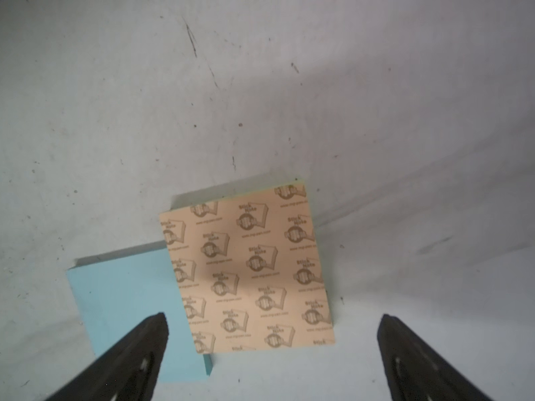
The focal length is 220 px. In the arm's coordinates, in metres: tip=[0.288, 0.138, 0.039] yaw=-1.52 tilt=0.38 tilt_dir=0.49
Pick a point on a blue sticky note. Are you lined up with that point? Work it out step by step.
Blue sticky note: pixel (125, 288)
Going straight down, the gripper lands at: (278, 307)
Error right in the picture ≈ -0.094 m
Error up in the picture ≈ -0.004 m
Picture right, in the arm's axes = (cos(yaw), sin(yaw)) = (cos(-1.52), sin(-1.52)) = (0.051, -0.999)
Picture up, in the arm's axes = (-sin(yaw), cos(yaw)) = (0.999, 0.051)
Move = error right × picture right + error up × picture up = -0.094 × (0.051, -0.999) + (-0.004) × (0.999, 0.051) = (-0.009, 0.094) m
New position = tip + move = (0.288, 0.138) + (-0.009, 0.094) = (0.279, 0.232) m
Distance to move = √((-0.009)² + 0.094²) = 0.094 m
Lined up (within 0.02 m)? 0.094 ≥ 0.02, so no
